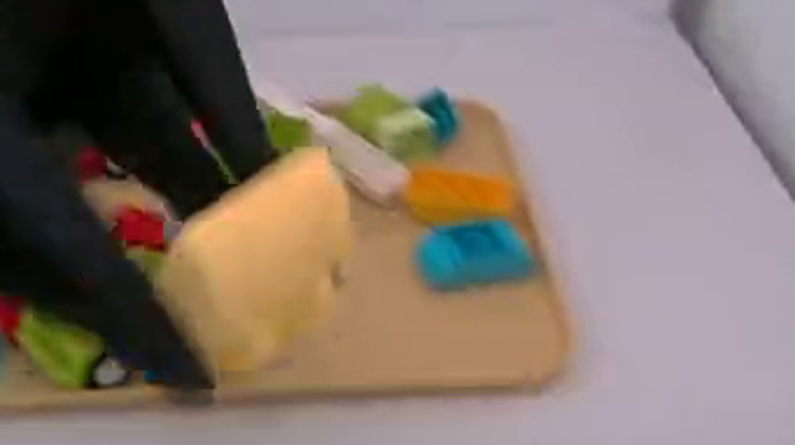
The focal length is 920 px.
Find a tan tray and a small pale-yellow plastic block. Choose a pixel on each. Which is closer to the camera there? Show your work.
Tan tray: pixel (402, 336), depth ≈ 50.4 cm
Small pale-yellow plastic block: pixel (250, 271), depth ≈ 16.3 cm
Compare the depths: 16.3 < 50.4
Closer to the camera: small pale-yellow plastic block
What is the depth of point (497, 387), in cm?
48.0
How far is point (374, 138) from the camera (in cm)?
61.6
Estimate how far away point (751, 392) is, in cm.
47.9
